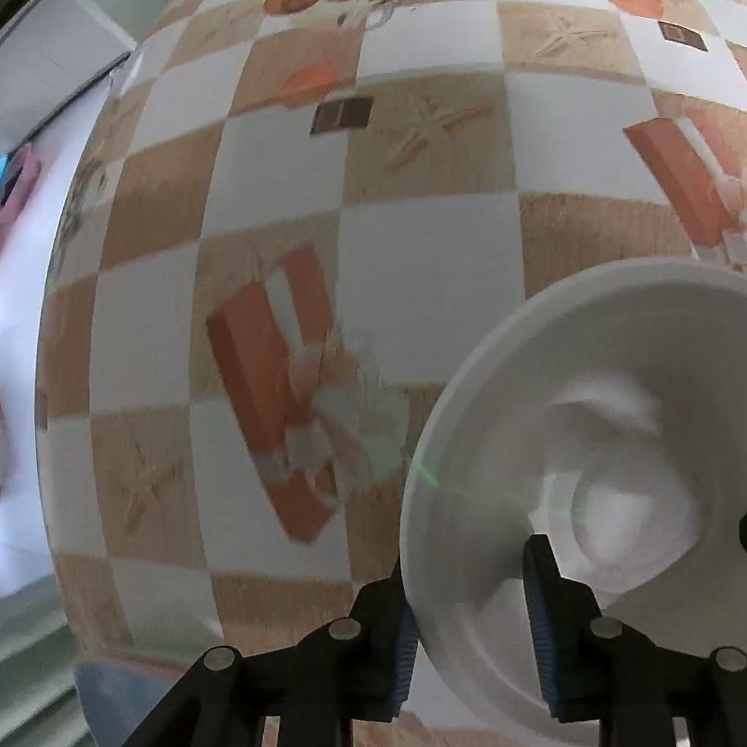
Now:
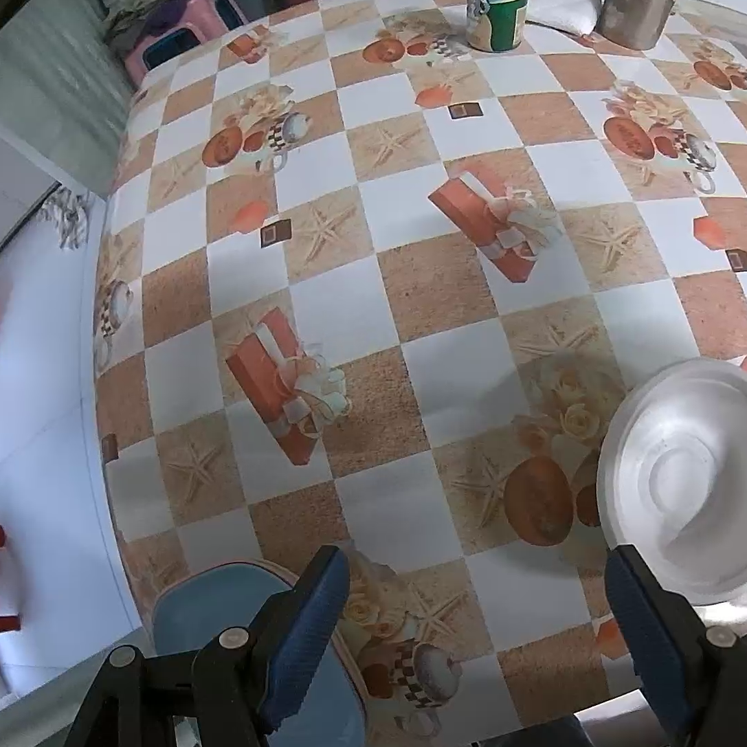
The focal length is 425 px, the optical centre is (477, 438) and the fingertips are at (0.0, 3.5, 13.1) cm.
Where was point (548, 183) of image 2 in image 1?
out of view
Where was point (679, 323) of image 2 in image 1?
out of view
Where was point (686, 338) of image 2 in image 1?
out of view
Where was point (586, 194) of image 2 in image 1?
out of view
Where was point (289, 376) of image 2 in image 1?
[305, 381]
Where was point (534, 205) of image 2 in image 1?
out of view
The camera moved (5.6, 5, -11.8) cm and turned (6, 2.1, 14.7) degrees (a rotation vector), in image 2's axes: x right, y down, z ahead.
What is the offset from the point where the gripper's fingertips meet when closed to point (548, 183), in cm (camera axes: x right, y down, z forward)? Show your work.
In image 1: out of view, so can't triangulate
Estimated depth ≈ 25.9 cm
Right of the camera ≈ 5.0 cm
Down from the camera ≈ -18.1 cm
Offset = (right, down, depth) - fingertips = (5.0, -18.1, 25.9) - (0.0, 3.5, 13.1) = (5.0, -21.6, 12.8) cm
Would the fingertips close on that exact spot? no
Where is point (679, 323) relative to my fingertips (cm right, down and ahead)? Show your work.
In image 1: out of view, so can't triangulate
Estimated depth ≈ 25.7 cm
Right of the camera ≈ 13.6 cm
Down from the camera ≈ -7.8 cm
Offset = (right, down, depth) - fingertips = (13.6, -7.8, 25.7) - (0.0, 3.5, 13.1) = (13.6, -11.3, 12.6) cm
Would the fingertips close on that exact spot? no
